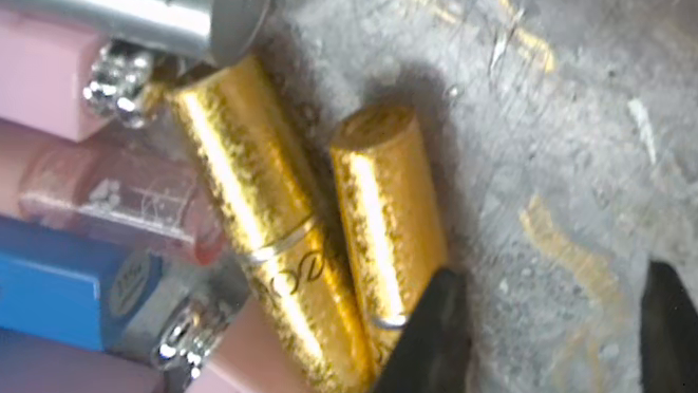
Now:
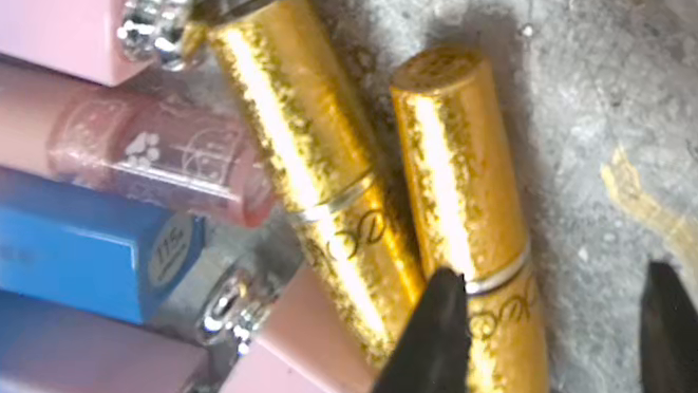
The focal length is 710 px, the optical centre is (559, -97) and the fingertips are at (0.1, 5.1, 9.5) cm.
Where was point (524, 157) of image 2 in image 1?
[450, 202]
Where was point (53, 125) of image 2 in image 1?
[23, 171]
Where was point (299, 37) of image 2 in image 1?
[248, 99]
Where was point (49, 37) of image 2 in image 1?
[19, 96]
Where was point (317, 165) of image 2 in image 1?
[262, 212]
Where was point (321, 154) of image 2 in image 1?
[266, 203]
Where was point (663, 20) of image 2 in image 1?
[572, 85]
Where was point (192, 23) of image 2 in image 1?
[152, 84]
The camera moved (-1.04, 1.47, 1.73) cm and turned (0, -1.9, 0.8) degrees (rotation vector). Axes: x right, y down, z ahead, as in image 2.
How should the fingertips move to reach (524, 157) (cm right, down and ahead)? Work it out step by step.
Same point in image 1: (450, 202)
Lens distortion: small
With the camera's turn undone = (450, 202) rotated by (0, 1.9, -0.8) degrees = (478, 202)
Shift in x = 478 − 524 = -46 px
Pixels from centre = 478 − 559 = -81 px
Depth = (focal length × move right − pixels from centre × move ahead) / shift = (710 × (-1.04) − (-81) × 1.73) / (-46) = (-738.4 − (-140.13)) / (-46) = -598.27 / (-46) = 13.0 cm
Right of the camera ≈ -0.6 cm
Down from the camera ≈ 4.3 cm
From the fingertips = (right, down, depth) − fingertips = (-0.6, 4.3, 13.0) − (0.1, 5.1, 9.5) = (-0.7, -0.8, 3.5) cm
Between the fingers? no
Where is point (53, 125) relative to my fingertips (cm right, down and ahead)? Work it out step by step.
Same point in image 1: (23, 171)
Lens distortion: small, but non-square pixels can throw off triangulation
Depth by eye ≈ 13.5 cm
Right of the camera ≈ -9.6 cm
Down from the camera ≈ 3.9 cm
From the fingertips = (right, down, depth) − fingertips = (-9.6, 3.9, 13.5) − (0.1, 5.1, 9.5) = (-9.7, -1.2, 4.0) cm
Between the fingers? no
